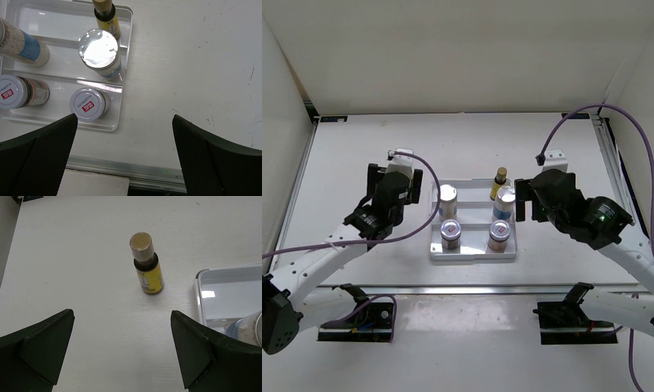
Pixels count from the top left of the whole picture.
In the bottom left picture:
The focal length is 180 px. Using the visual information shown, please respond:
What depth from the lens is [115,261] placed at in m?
0.39

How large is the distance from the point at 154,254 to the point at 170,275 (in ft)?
0.39

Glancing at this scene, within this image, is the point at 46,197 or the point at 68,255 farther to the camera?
the point at 46,197

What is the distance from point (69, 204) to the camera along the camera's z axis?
48.4 cm

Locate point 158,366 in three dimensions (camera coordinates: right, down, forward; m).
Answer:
(0.048, 0.127, 0.306)

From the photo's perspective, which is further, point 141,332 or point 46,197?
point 46,197

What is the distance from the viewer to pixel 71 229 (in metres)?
0.45

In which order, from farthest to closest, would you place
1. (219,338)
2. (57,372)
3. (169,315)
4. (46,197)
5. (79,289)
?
(46,197) > (79,289) > (169,315) > (57,372) > (219,338)

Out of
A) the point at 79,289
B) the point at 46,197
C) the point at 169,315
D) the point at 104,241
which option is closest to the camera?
the point at 169,315

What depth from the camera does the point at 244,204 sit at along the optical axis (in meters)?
0.37

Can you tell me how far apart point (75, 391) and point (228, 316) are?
1.008ft

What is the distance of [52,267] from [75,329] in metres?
0.17

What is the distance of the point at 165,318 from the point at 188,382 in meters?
0.23

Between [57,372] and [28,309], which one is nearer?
[57,372]

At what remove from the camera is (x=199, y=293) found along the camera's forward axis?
290mm

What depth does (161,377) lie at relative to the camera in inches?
11.78

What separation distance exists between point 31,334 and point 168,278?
298mm

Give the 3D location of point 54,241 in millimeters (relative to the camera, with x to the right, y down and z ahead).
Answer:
(-200, -139, 453)

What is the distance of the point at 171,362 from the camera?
304 mm

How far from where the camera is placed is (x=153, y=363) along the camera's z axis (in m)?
0.31

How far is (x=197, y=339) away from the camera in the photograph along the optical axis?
92 mm

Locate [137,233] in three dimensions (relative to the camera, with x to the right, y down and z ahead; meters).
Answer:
(0.008, -0.076, 0.220)

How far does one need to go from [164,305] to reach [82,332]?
0.17 metres
